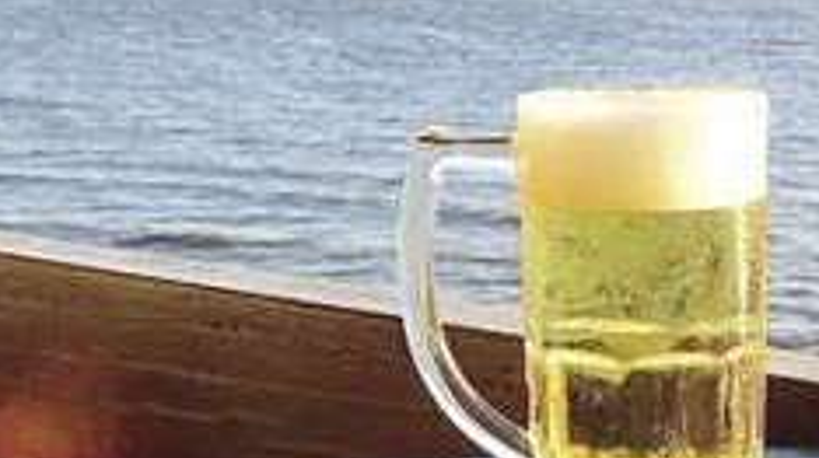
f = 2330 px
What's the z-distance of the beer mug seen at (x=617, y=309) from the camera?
70.4 centimeters

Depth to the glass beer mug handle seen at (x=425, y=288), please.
73.7 centimeters

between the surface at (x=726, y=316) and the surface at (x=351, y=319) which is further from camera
the surface at (x=351, y=319)

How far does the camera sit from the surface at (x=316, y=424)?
100.8 centimeters

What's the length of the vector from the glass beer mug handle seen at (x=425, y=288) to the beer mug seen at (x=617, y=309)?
7.1 centimeters

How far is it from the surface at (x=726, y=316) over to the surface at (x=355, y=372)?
31.6 centimeters

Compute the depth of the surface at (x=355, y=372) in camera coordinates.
98.7 centimeters

